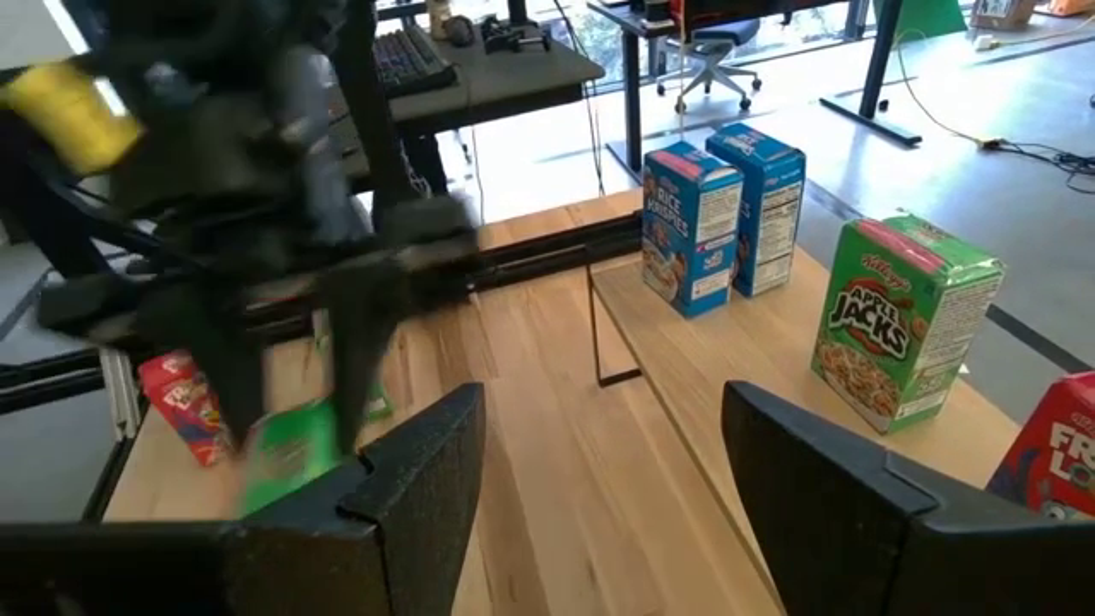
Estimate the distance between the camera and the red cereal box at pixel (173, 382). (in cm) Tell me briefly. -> Somewhere near 52.6 cm.
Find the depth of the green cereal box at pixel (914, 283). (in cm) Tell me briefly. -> Approximately 29.6 cm.
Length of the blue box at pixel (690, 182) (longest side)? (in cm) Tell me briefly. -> Probably 13.6 cm.
